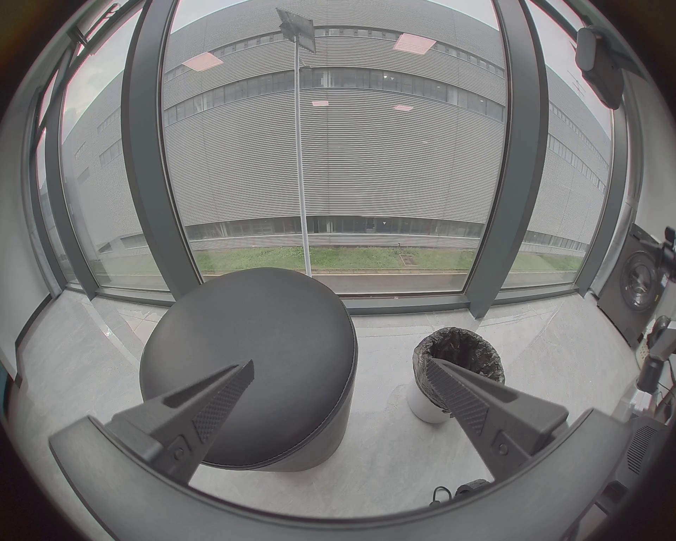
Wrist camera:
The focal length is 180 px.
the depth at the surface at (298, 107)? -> 45.1cm
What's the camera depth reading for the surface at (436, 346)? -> 43.3cm
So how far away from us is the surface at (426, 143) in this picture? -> 51.9cm
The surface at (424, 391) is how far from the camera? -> 37.0cm
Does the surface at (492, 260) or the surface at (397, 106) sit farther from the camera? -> The surface at (492, 260)
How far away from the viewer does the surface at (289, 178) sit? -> 57.5cm
